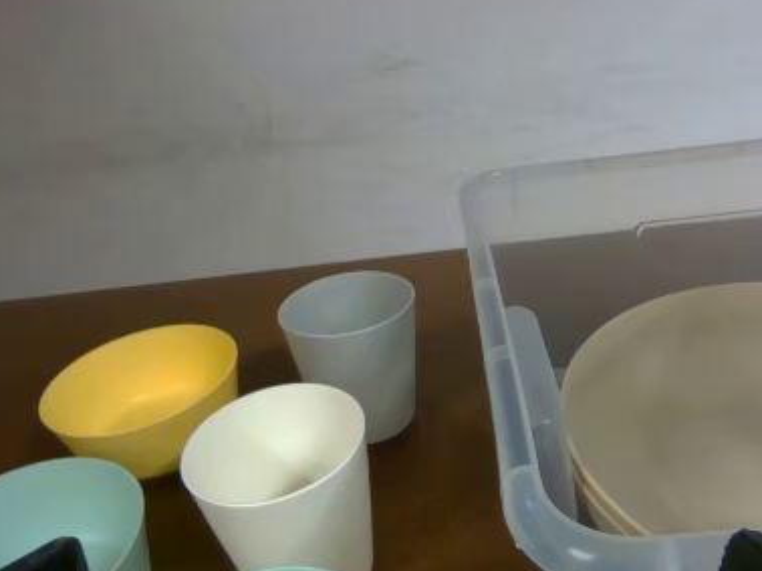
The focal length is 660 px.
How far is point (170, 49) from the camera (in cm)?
54.3
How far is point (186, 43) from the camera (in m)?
0.540
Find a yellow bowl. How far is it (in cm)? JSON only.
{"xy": [125, 404], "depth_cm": 44.4}
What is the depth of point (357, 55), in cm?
54.3
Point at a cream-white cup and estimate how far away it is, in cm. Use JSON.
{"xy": [275, 454], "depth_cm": 30.9}
